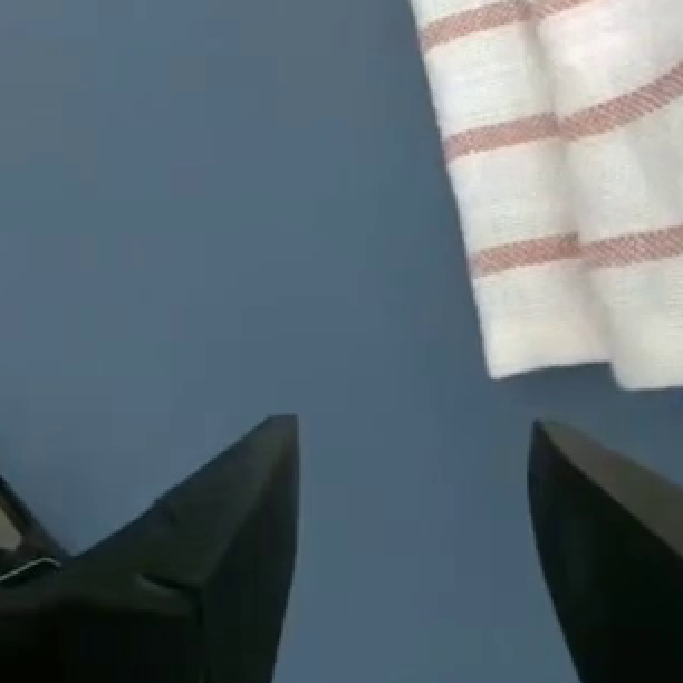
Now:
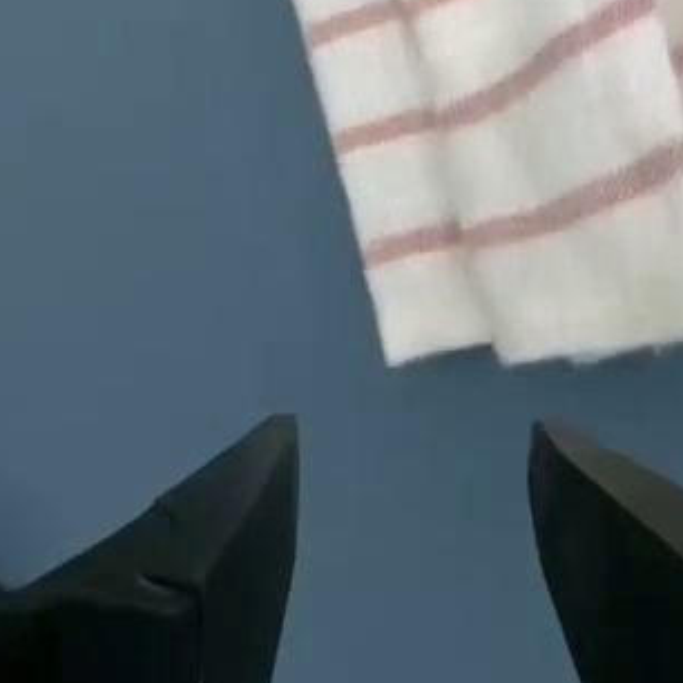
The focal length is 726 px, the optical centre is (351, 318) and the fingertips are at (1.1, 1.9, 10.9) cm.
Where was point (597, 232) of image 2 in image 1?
out of view
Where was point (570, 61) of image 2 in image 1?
out of view
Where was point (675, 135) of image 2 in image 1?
out of view
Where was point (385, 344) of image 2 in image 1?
[488, 357]
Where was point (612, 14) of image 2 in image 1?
out of view
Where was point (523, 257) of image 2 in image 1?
[650, 279]
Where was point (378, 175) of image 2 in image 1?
[490, 182]
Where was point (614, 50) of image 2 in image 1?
out of view
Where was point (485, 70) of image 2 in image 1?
[618, 79]
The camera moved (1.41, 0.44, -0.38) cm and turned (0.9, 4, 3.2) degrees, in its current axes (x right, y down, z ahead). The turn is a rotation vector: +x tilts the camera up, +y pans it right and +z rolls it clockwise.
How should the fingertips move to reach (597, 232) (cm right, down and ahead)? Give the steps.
Match in image 1: out of view, so can't triangulate
Estimated depth ~ 14.7 cm
Right of the camera = (x - centre x) * depth / focal length = (597 - 351) * 14.7 / 726 = 5.0 cm
Down from the camera = (y - centre y) * depth / focal length = (232 - 318) * 14.7 / 726 = -1.7 cm
From the fingertips = (right, down, depth) - fingertips = (5.0, -1.7, 14.7) - (1.1, 1.9, 10.9) = (3.9, -3.6, 3.8) cm
Between the fingers? no
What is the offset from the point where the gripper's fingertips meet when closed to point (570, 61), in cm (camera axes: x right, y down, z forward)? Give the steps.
Match in image 1: out of view, so can't triangulate
Estimated depth ~ 15.0 cm
Right of the camera = (x - centre x) * depth / focal length = (570 - 351) * 15.0 / 726 = 4.5 cm
Down from the camera = (y - centre y) * depth / focal length = (61 - 318) * 15.0 / 726 = -5.3 cm
From the fingertips = (right, down, depth) - fingertips = (4.5, -5.3, 15.0) - (1.1, 1.9, 10.9) = (3.4, -7.2, 4.1) cm
Between the fingers? no
